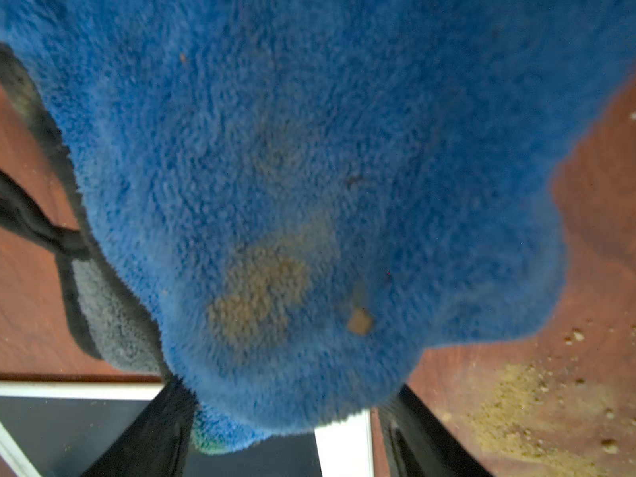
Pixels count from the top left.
| the spot at <481, 406> camera range (centimeters) | 12.9 |
| the fluffy blue cleaning mitt at <291, 165> distance from the spot at <481, 406> (centimeters) | 13.2 |
| spatial distance the spot at <167, 401> to the spot at <454, 20> (centimeters) | 12.0 |
| depth of the fluffy blue cleaning mitt at <291, 165> (centimeters) | 7.4 |
| nearest pick (the spot at <7, 149>, the spot at <111, 49>) | spot at <111, 49> |
